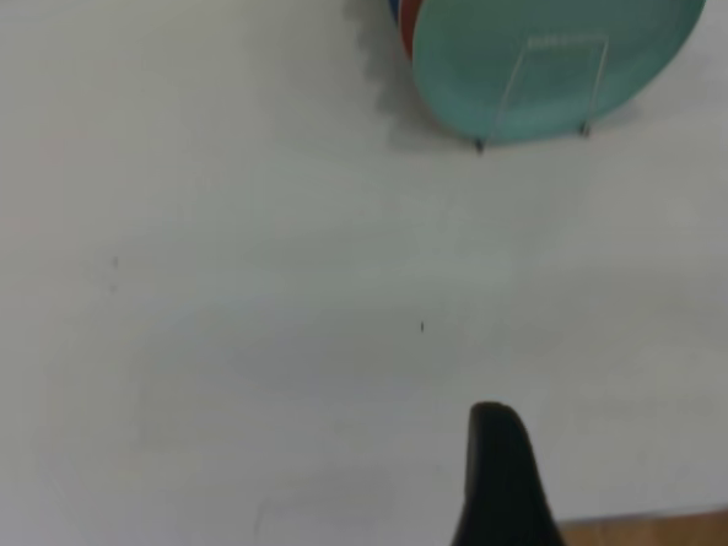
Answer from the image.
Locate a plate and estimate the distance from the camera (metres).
(550,42), 0.542 m
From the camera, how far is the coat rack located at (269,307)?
not in the image
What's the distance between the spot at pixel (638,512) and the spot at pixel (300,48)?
0.431 m
